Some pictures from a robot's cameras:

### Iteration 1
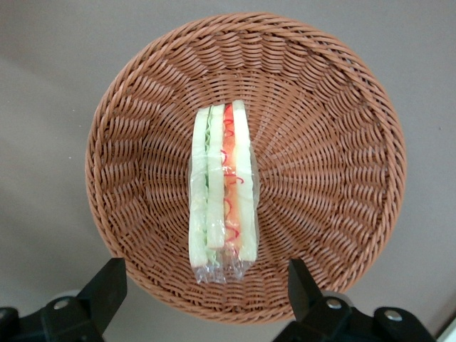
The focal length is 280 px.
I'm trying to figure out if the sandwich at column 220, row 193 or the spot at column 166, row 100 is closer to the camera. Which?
sandwich at column 220, row 193


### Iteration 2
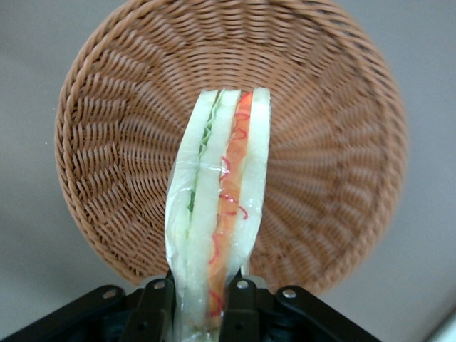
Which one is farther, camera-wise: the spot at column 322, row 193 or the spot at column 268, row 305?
spot at column 322, row 193

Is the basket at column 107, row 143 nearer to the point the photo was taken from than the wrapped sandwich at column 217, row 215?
No

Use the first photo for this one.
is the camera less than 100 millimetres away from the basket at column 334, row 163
No


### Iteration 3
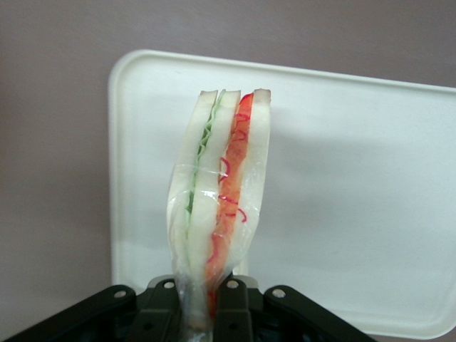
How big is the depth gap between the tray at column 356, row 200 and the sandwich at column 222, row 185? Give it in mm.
148

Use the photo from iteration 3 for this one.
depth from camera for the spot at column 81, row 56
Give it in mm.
239

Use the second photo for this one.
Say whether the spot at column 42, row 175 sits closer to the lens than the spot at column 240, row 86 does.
No


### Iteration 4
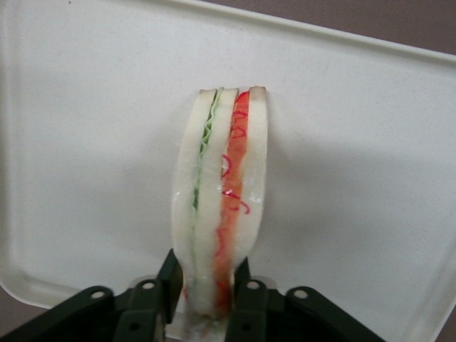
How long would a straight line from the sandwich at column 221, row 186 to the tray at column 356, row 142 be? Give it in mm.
117


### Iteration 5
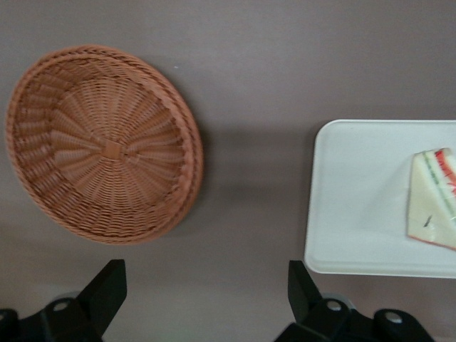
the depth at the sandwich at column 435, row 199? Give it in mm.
433

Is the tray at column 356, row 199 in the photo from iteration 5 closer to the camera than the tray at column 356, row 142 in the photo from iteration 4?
No

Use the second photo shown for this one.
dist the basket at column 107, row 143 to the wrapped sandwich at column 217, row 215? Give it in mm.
178

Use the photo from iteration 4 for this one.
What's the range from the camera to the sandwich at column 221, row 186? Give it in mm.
131

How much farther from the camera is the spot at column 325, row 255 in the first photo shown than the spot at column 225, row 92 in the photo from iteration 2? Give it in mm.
108

